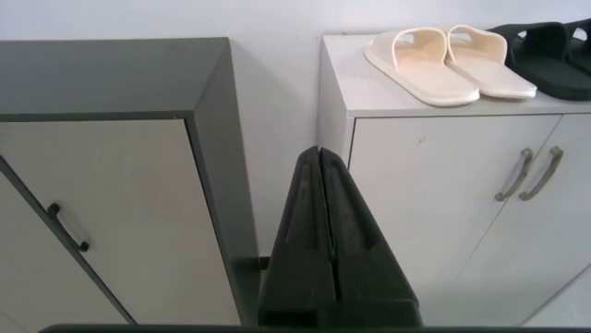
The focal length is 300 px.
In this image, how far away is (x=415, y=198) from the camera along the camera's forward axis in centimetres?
42.7

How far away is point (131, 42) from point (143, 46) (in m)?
0.040

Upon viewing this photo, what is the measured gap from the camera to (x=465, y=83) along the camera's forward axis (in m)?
0.343

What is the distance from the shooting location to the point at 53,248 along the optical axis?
49.4 centimetres

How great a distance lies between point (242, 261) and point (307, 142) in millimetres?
294

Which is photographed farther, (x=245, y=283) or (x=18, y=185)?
(x=245, y=283)

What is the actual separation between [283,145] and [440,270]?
0.407m

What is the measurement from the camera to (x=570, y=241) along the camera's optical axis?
1.694 ft

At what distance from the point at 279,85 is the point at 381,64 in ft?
0.832

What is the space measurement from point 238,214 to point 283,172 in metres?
0.199

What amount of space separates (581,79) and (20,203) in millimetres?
747

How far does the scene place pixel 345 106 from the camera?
13.33 inches

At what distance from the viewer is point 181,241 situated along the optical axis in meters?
0.476

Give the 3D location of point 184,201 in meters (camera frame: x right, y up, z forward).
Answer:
(-0.148, -0.039, 0.414)

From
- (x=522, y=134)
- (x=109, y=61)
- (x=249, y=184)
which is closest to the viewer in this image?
(x=522, y=134)

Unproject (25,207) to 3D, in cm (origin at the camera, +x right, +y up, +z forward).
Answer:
(-38.0, -4.9, 43.1)

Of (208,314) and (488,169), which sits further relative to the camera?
(208,314)

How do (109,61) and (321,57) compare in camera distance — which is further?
(321,57)

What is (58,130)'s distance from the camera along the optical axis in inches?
13.61

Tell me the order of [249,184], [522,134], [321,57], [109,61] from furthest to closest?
[249,184], [321,57], [109,61], [522,134]

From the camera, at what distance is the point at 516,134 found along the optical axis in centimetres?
36.1

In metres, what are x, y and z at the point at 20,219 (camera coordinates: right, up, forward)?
(-0.402, -0.069, 0.448)

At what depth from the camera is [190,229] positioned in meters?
0.456
